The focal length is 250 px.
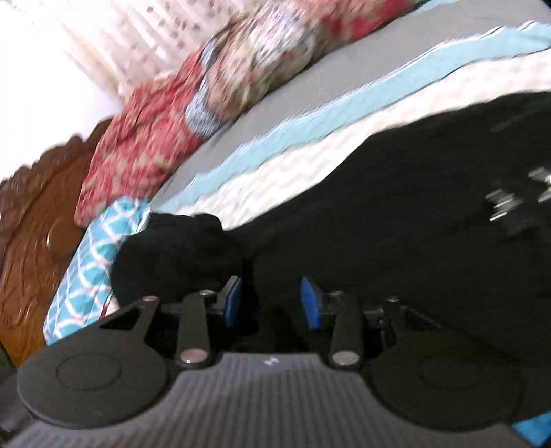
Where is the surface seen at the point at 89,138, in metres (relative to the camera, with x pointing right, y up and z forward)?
(-0.903, 0.415, 1.014)

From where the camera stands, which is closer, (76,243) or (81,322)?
(81,322)

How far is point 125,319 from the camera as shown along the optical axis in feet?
0.240

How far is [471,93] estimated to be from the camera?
17.9cm

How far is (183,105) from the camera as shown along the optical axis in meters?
0.835

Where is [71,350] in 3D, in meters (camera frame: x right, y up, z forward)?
(-0.053, -0.034, 0.047)

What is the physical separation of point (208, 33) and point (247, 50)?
2.286ft

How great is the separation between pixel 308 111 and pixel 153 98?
87.9cm

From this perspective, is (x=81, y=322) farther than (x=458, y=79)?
Yes

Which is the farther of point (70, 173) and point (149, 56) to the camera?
point (149, 56)

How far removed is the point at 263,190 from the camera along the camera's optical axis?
35.5cm

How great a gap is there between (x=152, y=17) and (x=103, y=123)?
628 mm

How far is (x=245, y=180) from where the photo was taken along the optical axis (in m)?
0.412

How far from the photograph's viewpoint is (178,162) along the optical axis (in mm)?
727

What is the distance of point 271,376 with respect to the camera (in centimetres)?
5.0

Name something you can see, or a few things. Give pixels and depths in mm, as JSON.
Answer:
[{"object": "bedspread", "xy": [310, 152], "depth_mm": 336}]

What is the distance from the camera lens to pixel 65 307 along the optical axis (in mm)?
530

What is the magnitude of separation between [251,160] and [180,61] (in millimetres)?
1085
